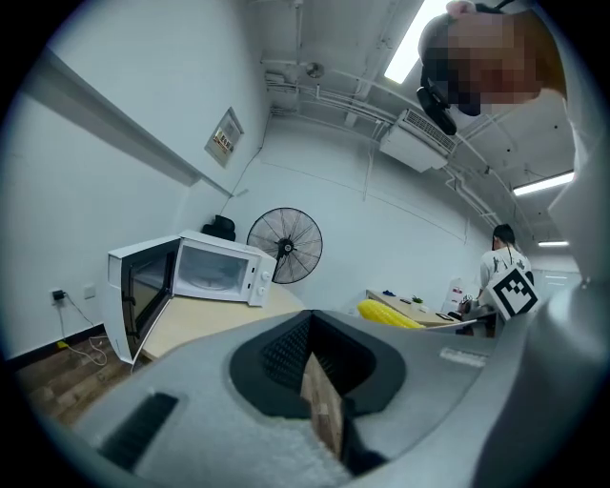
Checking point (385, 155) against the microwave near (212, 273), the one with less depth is the microwave near (212, 273).
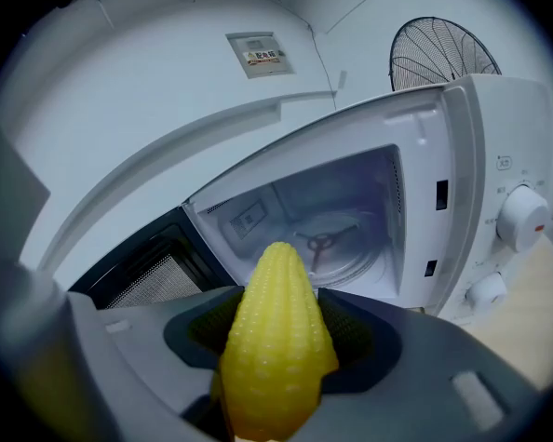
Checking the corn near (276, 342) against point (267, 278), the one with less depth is the corn near (276, 342).
